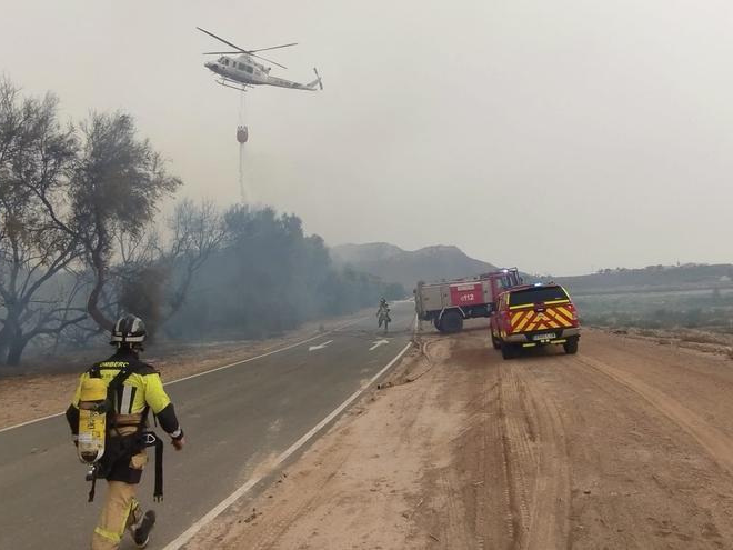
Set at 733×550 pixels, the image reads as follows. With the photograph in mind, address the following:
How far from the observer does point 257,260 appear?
186 feet

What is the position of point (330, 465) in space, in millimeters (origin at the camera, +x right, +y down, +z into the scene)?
(-431, 2246, 7260)

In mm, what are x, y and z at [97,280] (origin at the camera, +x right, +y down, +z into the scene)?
(-12671, 266, 28302)

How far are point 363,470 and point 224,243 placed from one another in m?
46.3

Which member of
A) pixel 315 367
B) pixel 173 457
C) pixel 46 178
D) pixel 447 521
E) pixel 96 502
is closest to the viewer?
pixel 447 521

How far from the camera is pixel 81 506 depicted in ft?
20.0

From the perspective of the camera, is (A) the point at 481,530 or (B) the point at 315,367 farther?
(B) the point at 315,367

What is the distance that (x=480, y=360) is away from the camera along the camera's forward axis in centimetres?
1777

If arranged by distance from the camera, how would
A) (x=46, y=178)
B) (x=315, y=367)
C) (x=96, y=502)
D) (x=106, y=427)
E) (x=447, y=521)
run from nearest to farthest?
(x=106, y=427)
(x=447, y=521)
(x=96, y=502)
(x=315, y=367)
(x=46, y=178)

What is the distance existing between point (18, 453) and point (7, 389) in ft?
36.8

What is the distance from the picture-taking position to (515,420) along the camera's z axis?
8.82 meters

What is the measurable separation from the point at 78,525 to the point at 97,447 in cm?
200

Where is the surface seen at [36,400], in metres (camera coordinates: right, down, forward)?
(-8.39, 3.19, 15.19)

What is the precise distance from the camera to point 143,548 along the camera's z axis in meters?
4.81

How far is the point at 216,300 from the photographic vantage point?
51.4 meters

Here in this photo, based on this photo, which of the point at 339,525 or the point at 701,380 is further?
the point at 701,380

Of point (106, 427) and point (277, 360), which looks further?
point (277, 360)

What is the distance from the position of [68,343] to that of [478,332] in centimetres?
2407

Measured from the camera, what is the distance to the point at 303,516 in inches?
215

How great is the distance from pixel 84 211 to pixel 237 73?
13.5 meters

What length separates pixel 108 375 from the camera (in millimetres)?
4243

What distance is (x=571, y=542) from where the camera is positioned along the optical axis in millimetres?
4548

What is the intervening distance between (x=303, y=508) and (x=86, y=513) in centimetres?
216
